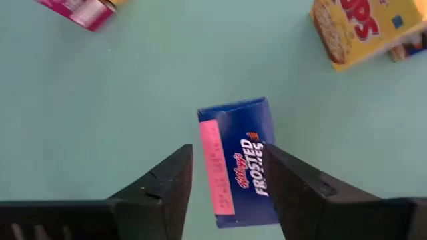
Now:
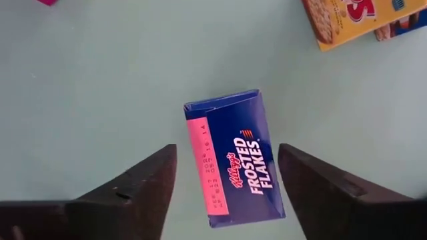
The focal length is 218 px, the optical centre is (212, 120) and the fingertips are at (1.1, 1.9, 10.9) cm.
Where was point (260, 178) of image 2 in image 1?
[265, 179]
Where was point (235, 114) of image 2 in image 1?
[242, 117]
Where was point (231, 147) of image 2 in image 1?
[238, 148]
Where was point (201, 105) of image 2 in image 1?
[212, 108]
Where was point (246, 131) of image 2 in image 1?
[252, 133]
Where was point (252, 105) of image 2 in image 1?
[258, 110]
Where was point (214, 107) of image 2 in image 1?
[223, 110]
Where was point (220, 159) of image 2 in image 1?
[228, 159]
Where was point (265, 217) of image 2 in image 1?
[269, 219]
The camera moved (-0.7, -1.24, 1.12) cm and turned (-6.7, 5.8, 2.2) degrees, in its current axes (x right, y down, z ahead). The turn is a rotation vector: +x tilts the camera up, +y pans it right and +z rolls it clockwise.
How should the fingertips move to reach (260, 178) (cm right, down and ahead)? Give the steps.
Same point in image 1: (265, 179)
Lens distortion: small
Without the rotation = (265, 179) rotated by (6.7, -5.8, -2.2) degrees = (243, 150)
Parallax in y = 150 - 178 = -28 px
Pixels from centre = 150 - 120 = 30 px
Depth = (focal length * move down - pixels from centre * move ahead) / parallax = (218 * (-1.24) - 30 * 1.12) / (-28) = (-270.32 - 33.6) / (-28) = -303.92 / (-28) = 10.9 cm
Right of the camera = (x - centre x) * depth / focal length = (260 - 212) * 10.9 / 218 = 2.4 cm
Down from the camera = (y - centre y) * depth / focal length = (178 - 120) * 10.9 / 218 = 2.9 cm
From the fingertips = (right, down, depth) - fingertips = (2.4, 2.9, 10.9) - (1.1, 1.9, 10.9) = (1.3, 1.0, 0.0) cm
If I closed now, would that point be between the fingertips? yes
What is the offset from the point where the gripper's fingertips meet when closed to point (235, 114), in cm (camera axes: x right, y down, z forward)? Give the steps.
Same point in image 1: (242, 117)
Lens distortion: small
Without the rotation = (242, 117) rotated by (6.7, -5.8, -2.2) degrees = (219, 91)
Parallax in y = 91 - 114 = -23 px
Pixels from centre = 91 - 120 = -29 px
Depth = (focal length * move down - pixels from centre * move ahead) / parallax = (218 * (-1.24) - (-29) * 1.12) / (-23) = (-270.32 - (-32.48)) / (-23) = -237.84 / (-23) = 10.3 cm
Right of the camera = (x - centre x) * depth / focal length = (235 - 212) * 10.3 / 218 = 1.1 cm
Down from the camera = (y - centre y) * depth / focal length = (114 - 120) * 10.3 / 218 = -0.3 cm
From the fingertips = (right, down, depth) - fingertips = (1.1, -0.3, 10.3) - (1.1, 1.9, 10.9) = (0.0, -2.2, -0.6) cm
If I closed now, would that point be between the fingertips? no
